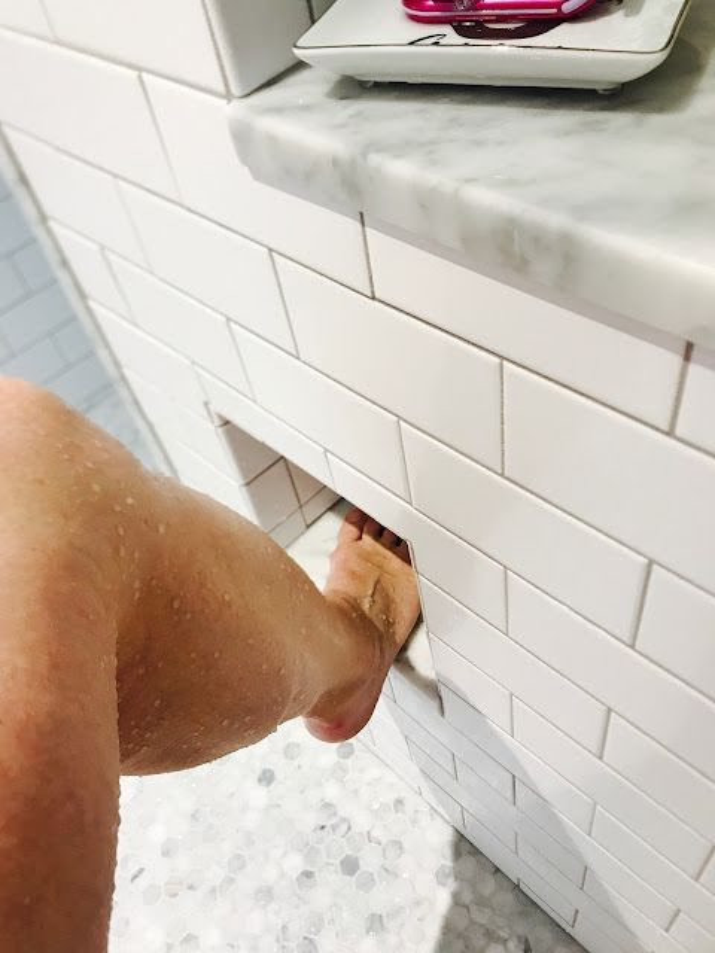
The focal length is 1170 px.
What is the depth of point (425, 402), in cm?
56.7
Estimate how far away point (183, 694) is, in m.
0.576
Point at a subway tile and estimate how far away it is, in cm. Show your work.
Pixel: (534, 329)
Endpoints: (370, 252), (674, 389)
Apparent size = √((674 − 370)² + (389 − 252)²) = 333 px
Physical size ≈ 14.0 cm
Depth = focal length × physical size / apparent size = 1170 × 14.0 / 333 = 49.2 cm
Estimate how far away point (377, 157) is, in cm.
49.0
